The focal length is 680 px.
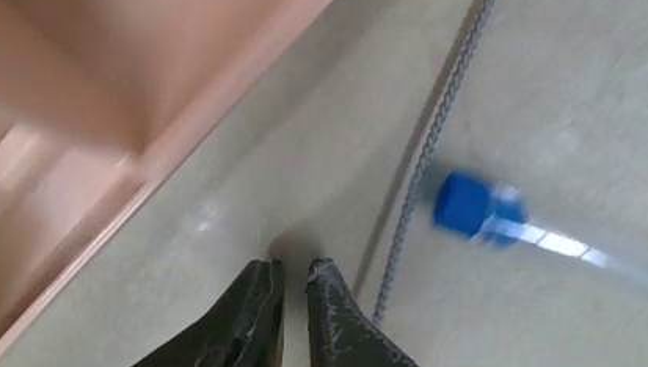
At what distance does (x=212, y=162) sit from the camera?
0.477ft

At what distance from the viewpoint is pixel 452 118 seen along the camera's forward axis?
0.464ft

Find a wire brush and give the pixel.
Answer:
(455,77)

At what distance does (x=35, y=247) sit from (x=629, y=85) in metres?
0.128

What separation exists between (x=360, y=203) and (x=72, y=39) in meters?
0.067

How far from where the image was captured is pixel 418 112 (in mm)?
141

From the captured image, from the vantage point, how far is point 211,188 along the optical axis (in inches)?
5.80

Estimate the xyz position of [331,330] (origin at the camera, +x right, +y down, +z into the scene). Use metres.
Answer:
(0.001, 0.021, 0.100)

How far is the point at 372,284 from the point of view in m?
0.153

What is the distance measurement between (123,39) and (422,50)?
0.196 ft

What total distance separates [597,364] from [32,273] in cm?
12.8

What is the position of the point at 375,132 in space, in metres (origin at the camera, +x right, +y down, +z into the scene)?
(0.011, -0.011, 0.143)

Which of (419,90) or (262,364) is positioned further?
(419,90)

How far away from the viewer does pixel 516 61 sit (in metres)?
0.138

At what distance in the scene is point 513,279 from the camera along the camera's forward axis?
0.499ft

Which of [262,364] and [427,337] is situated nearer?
[262,364]

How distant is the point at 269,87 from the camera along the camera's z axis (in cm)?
14.0
